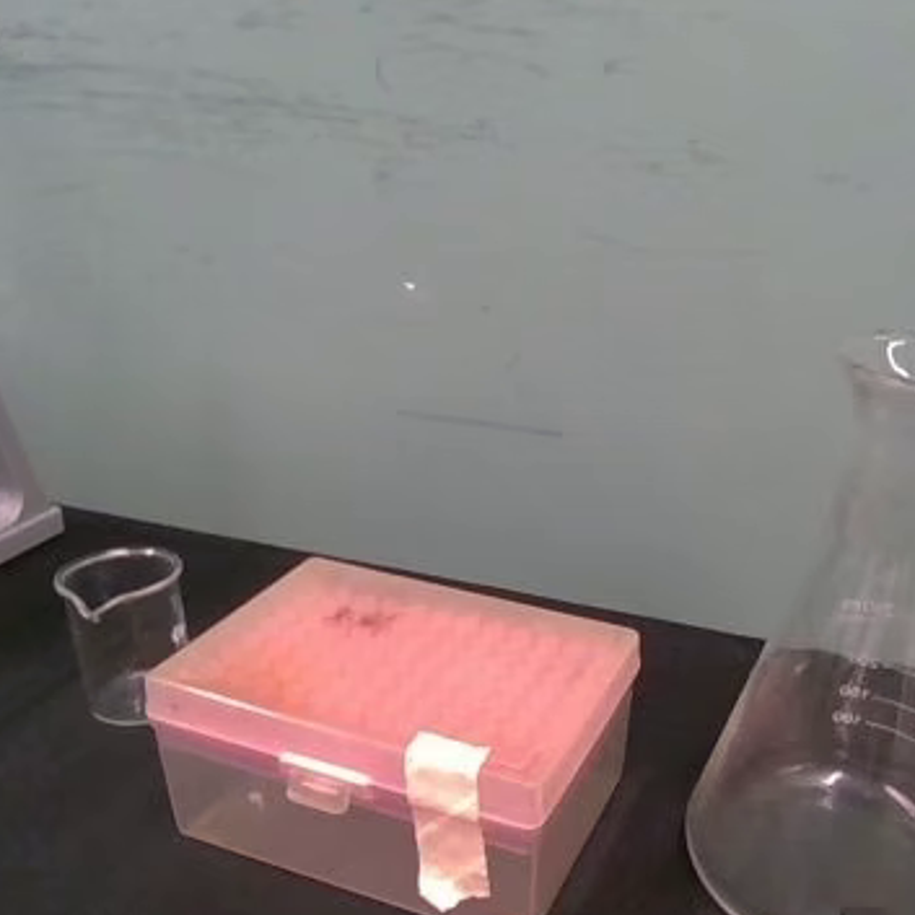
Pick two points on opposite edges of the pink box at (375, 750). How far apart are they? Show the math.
True span ≈ 9.4 cm
Opposite edges: (335, 882), (427, 585)
Span in the image = sqrt((427 - 335)^2 + (882 - 585)^2) = 311 px
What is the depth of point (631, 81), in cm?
56.9
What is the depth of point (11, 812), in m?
0.303
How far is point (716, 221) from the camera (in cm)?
58.9
